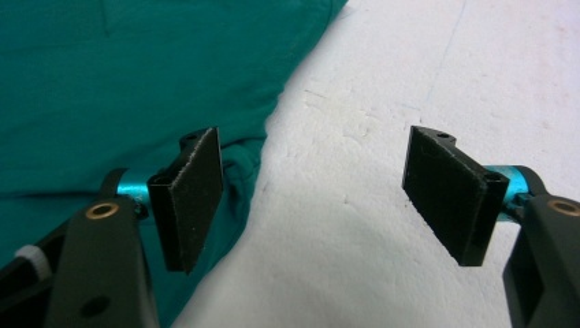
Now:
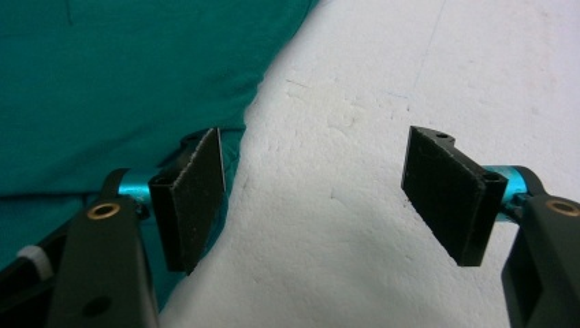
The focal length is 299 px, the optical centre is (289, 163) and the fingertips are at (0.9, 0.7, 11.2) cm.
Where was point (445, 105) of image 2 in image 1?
[456, 118]
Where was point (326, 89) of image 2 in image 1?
[342, 100]
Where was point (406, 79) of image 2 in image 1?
[420, 92]
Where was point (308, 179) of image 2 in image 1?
[323, 185]
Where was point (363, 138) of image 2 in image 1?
[376, 148]
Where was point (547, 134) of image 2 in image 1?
[557, 148]
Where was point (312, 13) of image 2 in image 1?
[331, 26]
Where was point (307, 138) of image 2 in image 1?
[323, 146]
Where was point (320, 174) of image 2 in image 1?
[335, 180]
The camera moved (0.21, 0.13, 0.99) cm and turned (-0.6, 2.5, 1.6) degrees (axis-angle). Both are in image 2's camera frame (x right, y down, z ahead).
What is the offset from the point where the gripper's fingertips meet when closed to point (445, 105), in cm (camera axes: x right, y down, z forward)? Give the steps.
Match in image 1: (456, 118)
Lens distortion: small
Without the rotation = (456, 118) rotated by (0.6, -2.5, -1.6) degrees = (438, 111)
Parallax in x = 438 - 445 = -7 px, too small to triangulate
Depth by eye: about 15.2 cm
Right of the camera = (x - centre x) * depth / focal length = (445 - 289) * 15.2 / 299 = 7.9 cm
Down from the camera = (y - centre y) * depth / focal length = (105 - 163) * 15.2 / 299 = -2.9 cm
Offset = (right, down, depth) - fingertips = (7.9, -2.9, 15.2) - (0.9, 0.7, 11.2) = (7.0, -3.6, 4.0) cm
Would the fingertips close on that exact spot? no
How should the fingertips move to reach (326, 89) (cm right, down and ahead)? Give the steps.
Match in image 1: (342, 100)
Lens distortion: small
Without the rotation = (342, 100) rotated by (0.6, -2.5, -1.6) degrees = (327, 96)
Parallax in y = 96 - 89 = 7 px, too small to triangulate
Depth by eye: about 16.3 cm
Right of the camera = (x - centre x) * depth / focal length = (326 - 289) * 16.3 / 299 = 2.0 cm
Down from the camera = (y - centre y) * depth / focal length = (89 - 163) * 16.3 / 299 = -4.0 cm
Offset = (right, down, depth) - fingertips = (2.0, -4.0, 16.3) - (0.9, 0.7, 11.2) = (1.1, -4.7, 5.1) cm
Would the fingertips close on that exact spot? no
